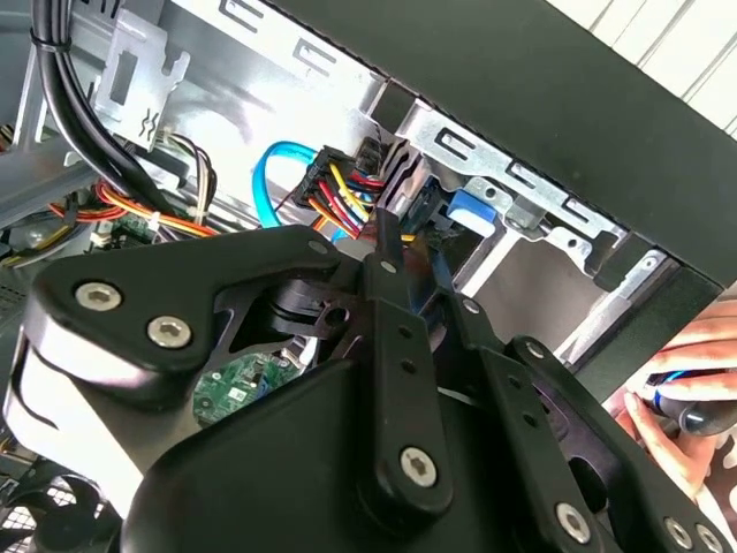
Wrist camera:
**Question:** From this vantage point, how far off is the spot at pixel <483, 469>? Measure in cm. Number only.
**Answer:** 7.8

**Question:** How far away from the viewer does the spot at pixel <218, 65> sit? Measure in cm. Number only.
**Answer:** 28.1

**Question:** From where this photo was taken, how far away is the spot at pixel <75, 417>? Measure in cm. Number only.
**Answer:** 6.8

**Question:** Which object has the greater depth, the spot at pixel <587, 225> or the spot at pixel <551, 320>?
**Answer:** spot at pixel <551, 320>

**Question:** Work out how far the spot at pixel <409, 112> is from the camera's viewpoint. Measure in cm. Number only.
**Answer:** 13.1

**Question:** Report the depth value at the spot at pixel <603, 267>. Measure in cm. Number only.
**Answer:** 15.4

